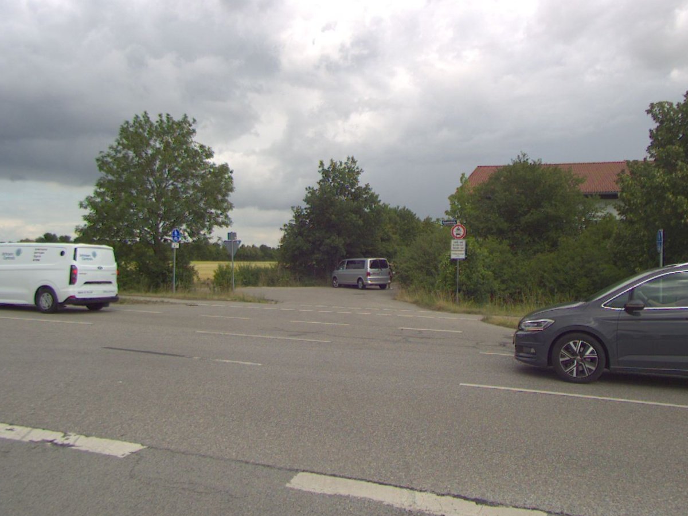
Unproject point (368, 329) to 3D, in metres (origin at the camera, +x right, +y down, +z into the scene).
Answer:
(0.58, 1.59, 13.11)

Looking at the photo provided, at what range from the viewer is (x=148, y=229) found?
28575 millimetres

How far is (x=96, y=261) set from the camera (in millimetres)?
14918

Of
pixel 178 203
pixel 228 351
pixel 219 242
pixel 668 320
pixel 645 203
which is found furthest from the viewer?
pixel 219 242

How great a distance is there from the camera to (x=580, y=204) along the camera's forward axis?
1133 inches

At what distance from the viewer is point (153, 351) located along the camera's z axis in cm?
879

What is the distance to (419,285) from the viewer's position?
27731 millimetres

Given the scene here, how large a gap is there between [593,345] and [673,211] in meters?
14.8

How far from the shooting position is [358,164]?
42866 millimetres

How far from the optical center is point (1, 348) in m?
8.62

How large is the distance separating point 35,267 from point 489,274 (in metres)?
18.5

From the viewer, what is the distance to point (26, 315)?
13546 millimetres

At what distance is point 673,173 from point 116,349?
21.6 m

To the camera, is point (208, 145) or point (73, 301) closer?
point (73, 301)

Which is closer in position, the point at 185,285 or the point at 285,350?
the point at 285,350

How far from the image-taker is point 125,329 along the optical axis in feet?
37.6

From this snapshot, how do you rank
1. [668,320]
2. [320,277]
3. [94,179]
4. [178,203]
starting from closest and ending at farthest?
[668,320] → [178,203] → [94,179] → [320,277]

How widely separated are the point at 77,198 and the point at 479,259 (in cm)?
1837

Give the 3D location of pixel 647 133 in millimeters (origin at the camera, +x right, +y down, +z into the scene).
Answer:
(12128, -4759, 22664)

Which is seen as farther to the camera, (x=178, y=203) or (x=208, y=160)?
(x=208, y=160)

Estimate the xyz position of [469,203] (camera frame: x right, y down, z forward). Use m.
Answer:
(6.62, -2.78, 29.95)

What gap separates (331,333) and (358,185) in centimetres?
3076

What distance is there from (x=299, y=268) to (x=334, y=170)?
24.3 feet
